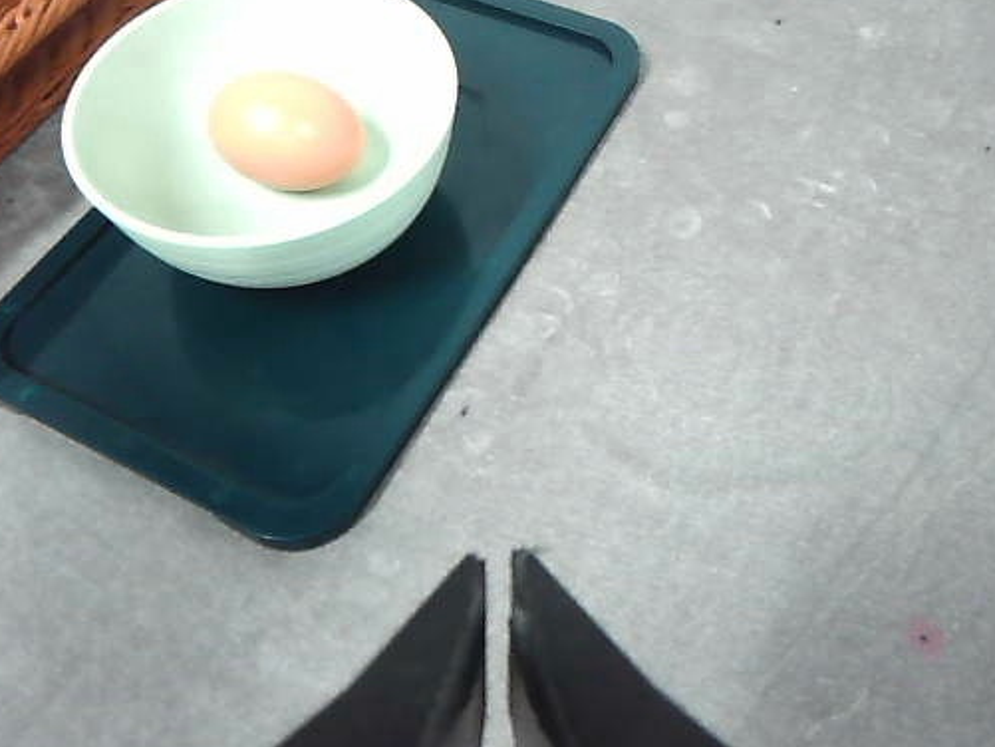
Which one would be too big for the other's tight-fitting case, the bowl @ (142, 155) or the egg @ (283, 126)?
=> the bowl
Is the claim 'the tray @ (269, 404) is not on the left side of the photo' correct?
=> no
